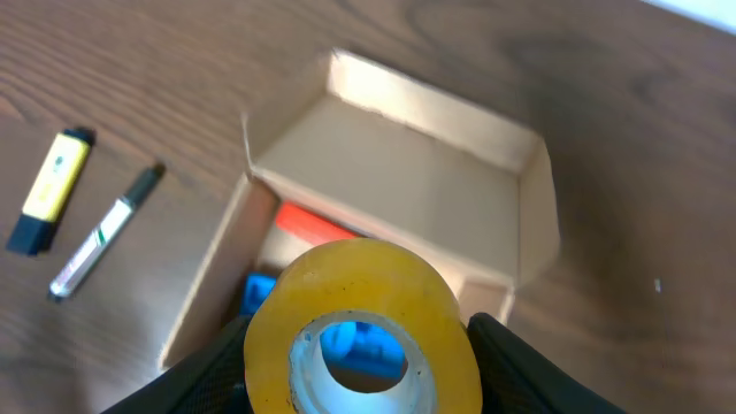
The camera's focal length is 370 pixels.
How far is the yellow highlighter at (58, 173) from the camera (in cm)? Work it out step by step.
Actual size ≈ 12.1 cm
Edge pixels: (24, 253), (78, 127)
Apparent size = √((78 - 24)² + (253 - 127)²) = 137 px
Distance from the camera = focal length × actual size / apparent size = 370 × 12.1 / 137 = 32.7 cm
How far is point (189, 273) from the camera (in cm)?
33.5
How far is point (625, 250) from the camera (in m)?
0.345
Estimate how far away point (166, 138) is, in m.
0.351
